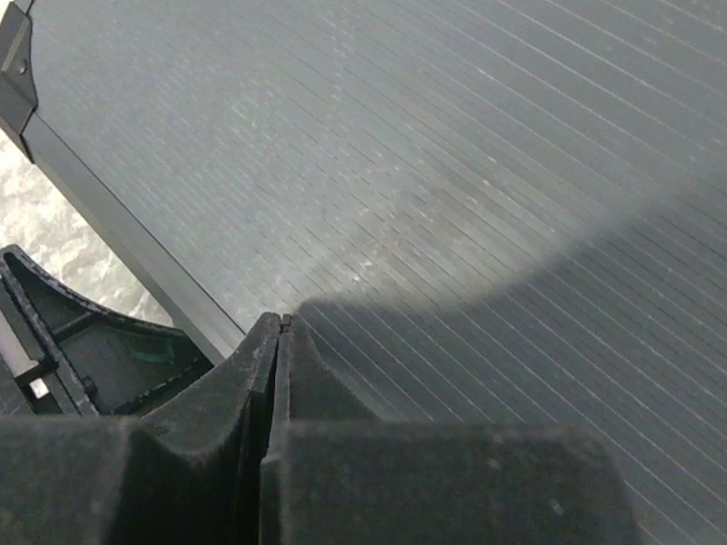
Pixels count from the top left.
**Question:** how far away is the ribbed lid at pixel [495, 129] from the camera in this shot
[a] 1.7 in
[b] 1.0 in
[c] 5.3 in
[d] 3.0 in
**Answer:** c

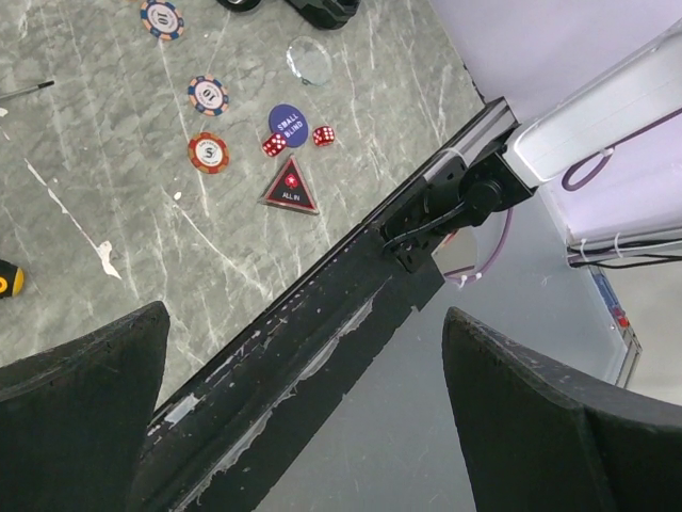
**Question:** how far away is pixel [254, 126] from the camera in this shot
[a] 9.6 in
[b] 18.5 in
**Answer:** b

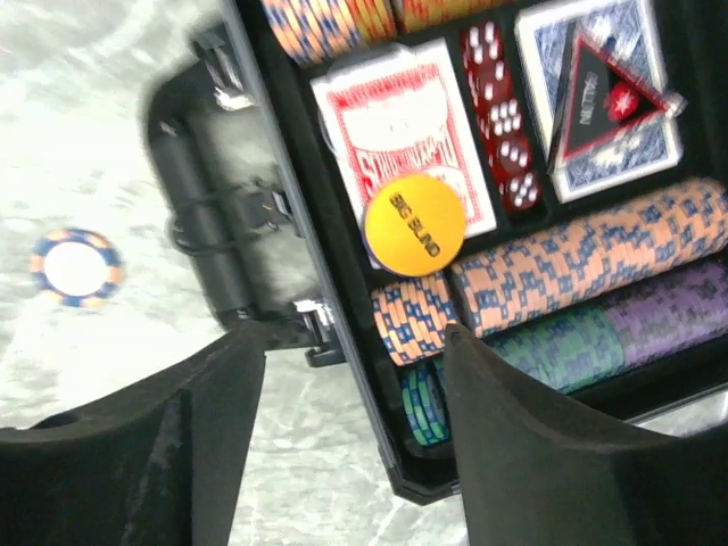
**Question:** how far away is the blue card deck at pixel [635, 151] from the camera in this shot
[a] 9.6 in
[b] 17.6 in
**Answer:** a

